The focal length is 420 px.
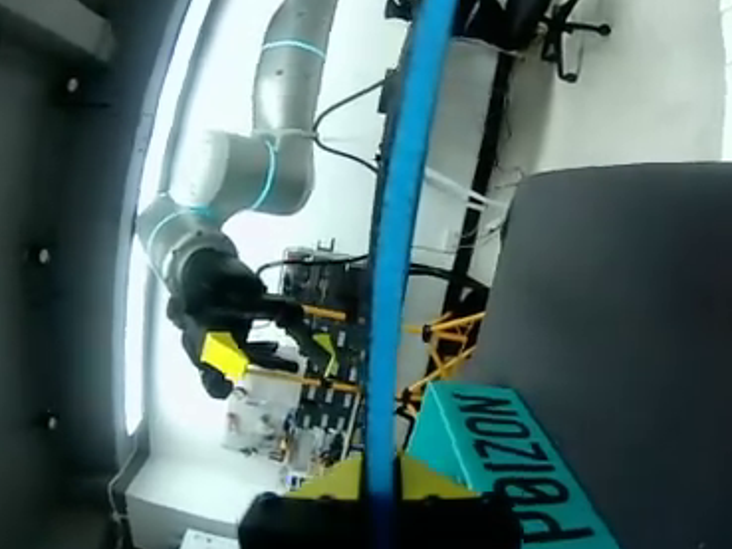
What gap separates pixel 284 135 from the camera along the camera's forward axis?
54.2cm

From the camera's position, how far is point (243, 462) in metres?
3.450

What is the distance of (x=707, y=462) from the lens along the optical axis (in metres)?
0.252

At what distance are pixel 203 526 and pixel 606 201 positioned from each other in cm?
368.2

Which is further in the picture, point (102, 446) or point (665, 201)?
point (102, 446)

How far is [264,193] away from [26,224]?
281.9cm

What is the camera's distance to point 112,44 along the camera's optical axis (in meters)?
2.229

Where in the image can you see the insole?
(405, 220)

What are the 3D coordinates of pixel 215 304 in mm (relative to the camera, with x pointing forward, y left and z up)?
(366, 138, -26)

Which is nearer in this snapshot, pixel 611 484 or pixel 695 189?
pixel 695 189

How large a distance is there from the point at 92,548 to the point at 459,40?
206.61 inches

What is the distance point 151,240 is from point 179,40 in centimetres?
285.7

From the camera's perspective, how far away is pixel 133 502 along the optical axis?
2.824m

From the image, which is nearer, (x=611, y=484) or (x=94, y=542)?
(x=611, y=484)

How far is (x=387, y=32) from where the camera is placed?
9.078 ft

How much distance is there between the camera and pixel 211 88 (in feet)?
9.343

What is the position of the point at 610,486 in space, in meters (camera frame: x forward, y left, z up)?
(0.372, -0.280, -0.237)

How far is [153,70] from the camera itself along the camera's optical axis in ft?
8.171
